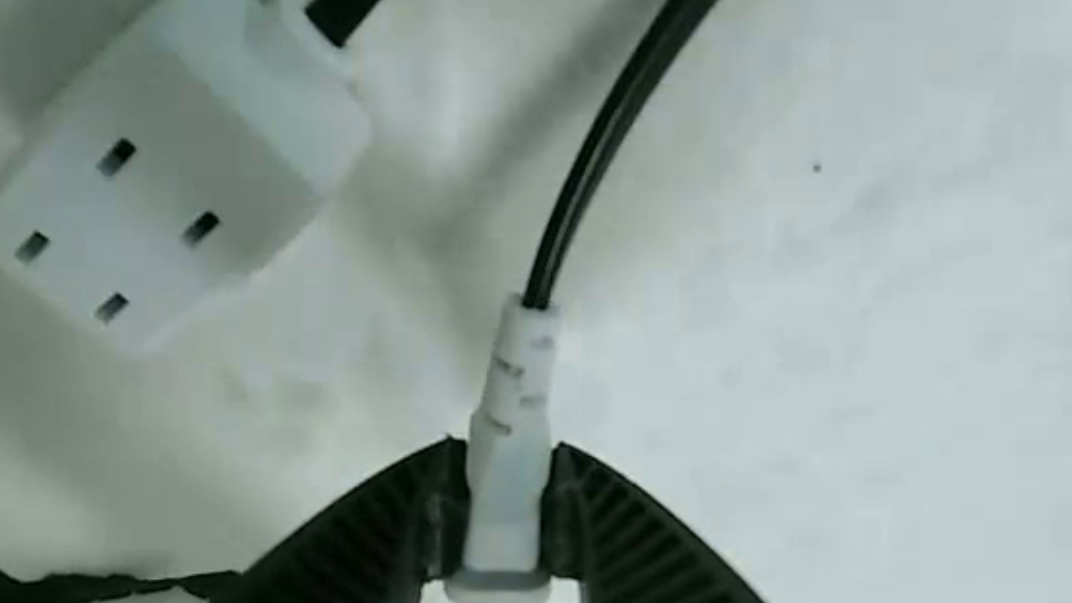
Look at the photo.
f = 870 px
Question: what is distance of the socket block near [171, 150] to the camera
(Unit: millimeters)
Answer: 102 mm

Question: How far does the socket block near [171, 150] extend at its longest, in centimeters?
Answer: 5.1 cm

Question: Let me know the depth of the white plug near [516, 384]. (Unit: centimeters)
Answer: 11.6 cm

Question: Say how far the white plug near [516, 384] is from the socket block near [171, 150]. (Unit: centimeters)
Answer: 5.0 cm

